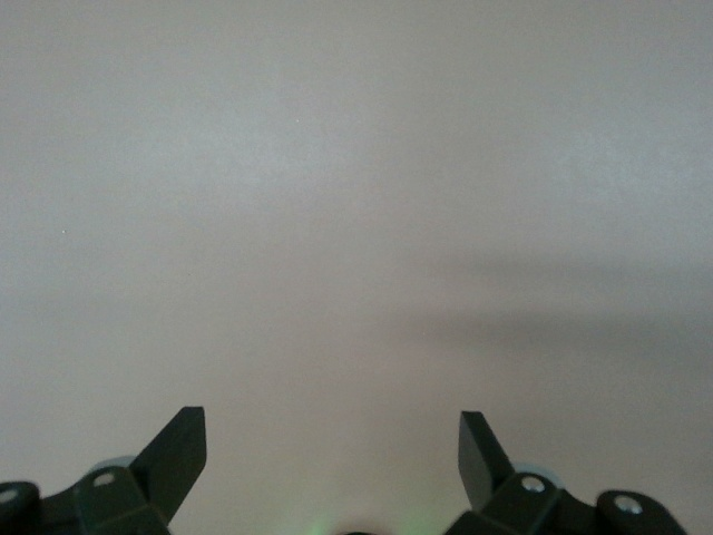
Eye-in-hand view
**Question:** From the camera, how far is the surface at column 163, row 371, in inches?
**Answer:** I'd estimate 26 in.

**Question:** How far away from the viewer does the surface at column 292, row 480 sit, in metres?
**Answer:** Looks like 0.68 m.

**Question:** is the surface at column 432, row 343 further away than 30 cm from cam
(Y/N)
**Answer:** Y

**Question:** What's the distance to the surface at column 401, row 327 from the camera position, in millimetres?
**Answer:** Depth: 634 mm.

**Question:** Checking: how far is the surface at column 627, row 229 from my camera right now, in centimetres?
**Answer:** That's 59 cm.

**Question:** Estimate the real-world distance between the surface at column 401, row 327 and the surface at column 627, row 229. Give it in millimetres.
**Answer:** Somewhere around 342 mm.

